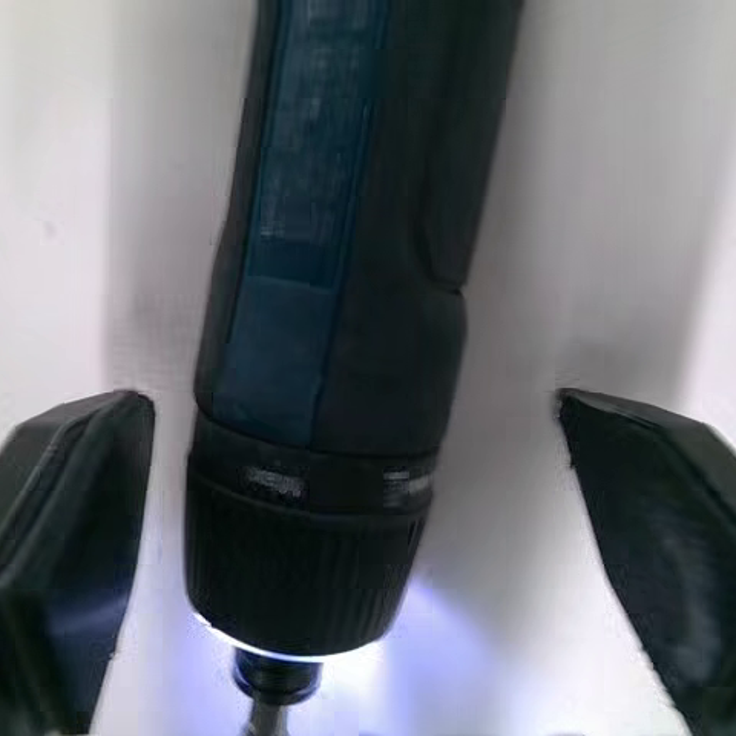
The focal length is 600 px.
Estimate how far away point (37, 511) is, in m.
0.06
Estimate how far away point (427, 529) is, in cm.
10.6
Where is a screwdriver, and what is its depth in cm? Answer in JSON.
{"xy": [341, 293], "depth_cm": 7.8}
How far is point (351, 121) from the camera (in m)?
0.07
